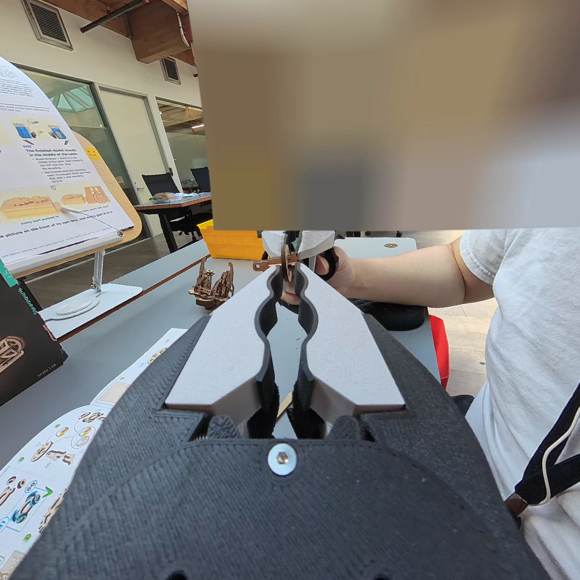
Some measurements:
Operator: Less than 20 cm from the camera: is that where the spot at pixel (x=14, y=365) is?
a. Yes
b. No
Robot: b.
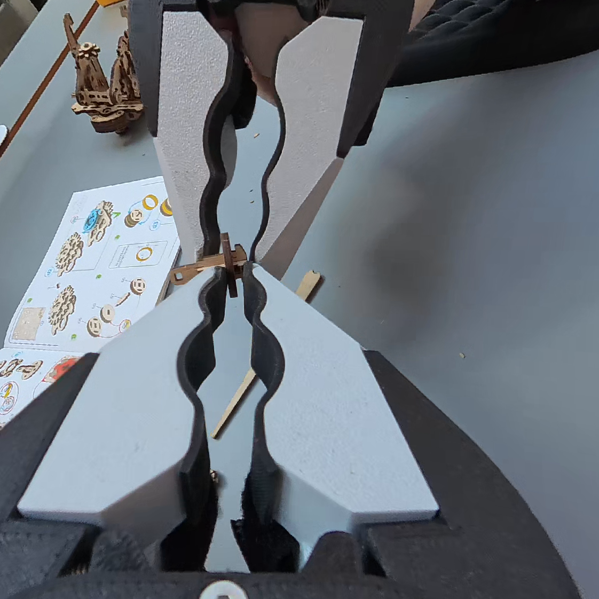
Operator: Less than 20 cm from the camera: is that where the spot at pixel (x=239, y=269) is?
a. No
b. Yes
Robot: b.
